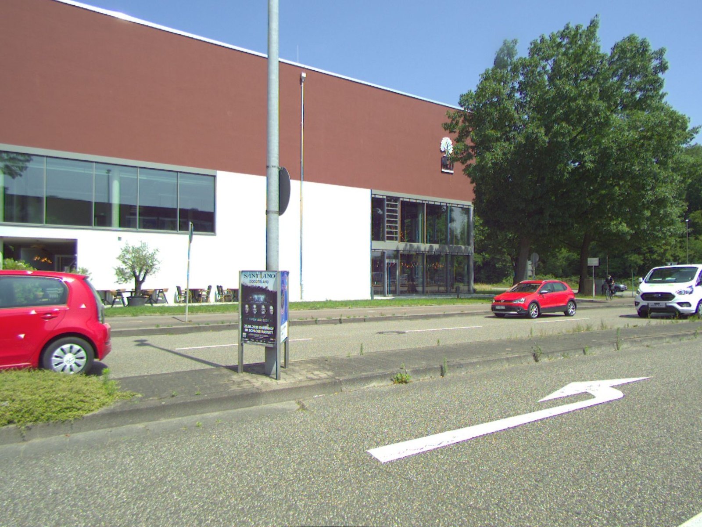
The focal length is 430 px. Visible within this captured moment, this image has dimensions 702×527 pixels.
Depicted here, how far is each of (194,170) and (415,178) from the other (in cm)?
1607

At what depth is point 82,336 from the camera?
569 centimetres

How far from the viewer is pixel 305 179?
2747cm

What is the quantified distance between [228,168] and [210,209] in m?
2.65

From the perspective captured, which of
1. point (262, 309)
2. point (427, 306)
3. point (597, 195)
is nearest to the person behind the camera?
point (262, 309)

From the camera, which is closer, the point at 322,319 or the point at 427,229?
the point at 322,319

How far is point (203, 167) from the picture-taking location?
23977 millimetres

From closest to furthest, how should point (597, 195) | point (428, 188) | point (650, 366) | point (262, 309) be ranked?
point (262, 309) → point (650, 366) → point (597, 195) → point (428, 188)

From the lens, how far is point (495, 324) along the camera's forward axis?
1293 centimetres

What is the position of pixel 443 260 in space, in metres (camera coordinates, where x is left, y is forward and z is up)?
(-7.23, 34.09, 0.21)

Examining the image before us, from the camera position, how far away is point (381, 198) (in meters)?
31.0

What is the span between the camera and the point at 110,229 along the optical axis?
21465 mm

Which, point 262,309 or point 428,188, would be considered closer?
point 262,309

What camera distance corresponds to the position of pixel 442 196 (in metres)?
33.8

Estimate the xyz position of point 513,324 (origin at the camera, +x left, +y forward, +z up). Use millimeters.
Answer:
(-4805, 12967, -1724)

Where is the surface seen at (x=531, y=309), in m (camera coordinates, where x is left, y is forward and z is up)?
(-7.03, 17.15, -1.74)

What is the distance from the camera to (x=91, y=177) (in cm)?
2105

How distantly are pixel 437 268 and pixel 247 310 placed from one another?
35631mm

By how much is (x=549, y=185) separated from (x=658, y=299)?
37.5 feet

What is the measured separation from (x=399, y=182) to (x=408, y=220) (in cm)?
604

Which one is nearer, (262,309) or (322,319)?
(262,309)

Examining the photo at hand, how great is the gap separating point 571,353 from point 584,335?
1.45m

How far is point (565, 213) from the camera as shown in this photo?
28.8 m
